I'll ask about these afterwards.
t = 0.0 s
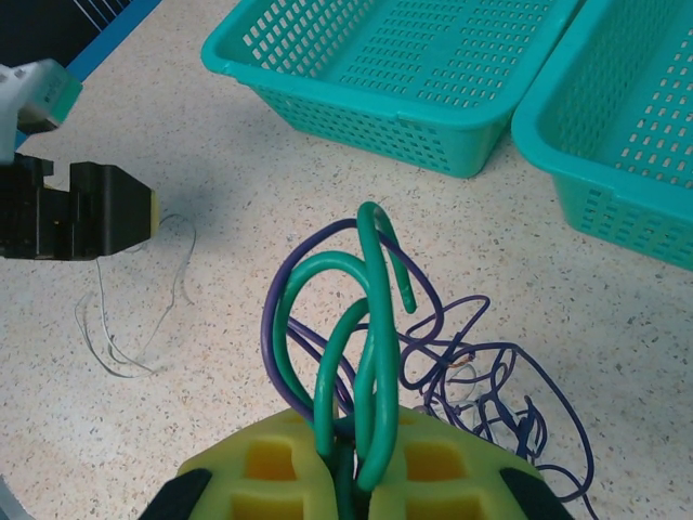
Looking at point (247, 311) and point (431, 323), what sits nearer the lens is point (431, 323).
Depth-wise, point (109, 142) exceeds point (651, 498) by 0.29 m.
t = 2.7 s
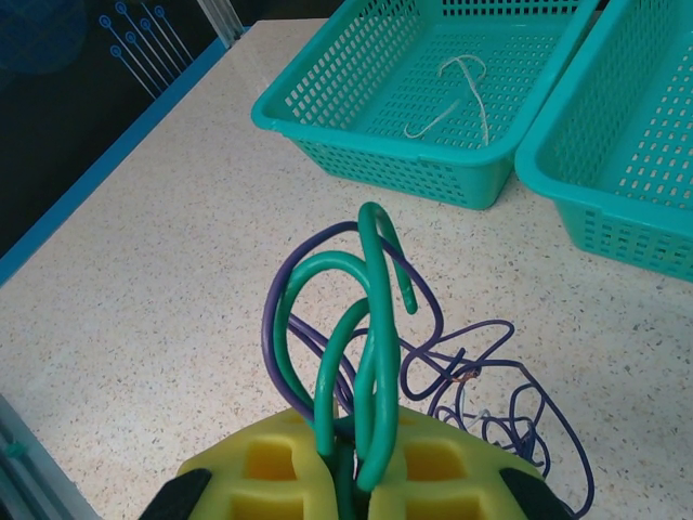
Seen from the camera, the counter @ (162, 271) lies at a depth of 0.49 m.
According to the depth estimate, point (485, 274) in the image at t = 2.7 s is 0.35 m from the camera.
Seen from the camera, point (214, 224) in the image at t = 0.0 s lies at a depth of 0.40 m.
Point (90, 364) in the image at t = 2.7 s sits 0.45 m from the camera.
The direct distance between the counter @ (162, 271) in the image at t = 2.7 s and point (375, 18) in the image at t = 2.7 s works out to 0.39 m.
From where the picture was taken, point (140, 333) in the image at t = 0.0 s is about 0.36 m away.
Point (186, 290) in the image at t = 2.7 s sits 0.46 m from the camera.
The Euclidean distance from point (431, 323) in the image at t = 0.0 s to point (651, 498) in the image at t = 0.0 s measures 0.15 m.
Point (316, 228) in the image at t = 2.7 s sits 0.44 m from the camera.
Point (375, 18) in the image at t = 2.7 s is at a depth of 0.50 m.
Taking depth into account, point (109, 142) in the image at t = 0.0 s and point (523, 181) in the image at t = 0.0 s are 0.47 m apart.
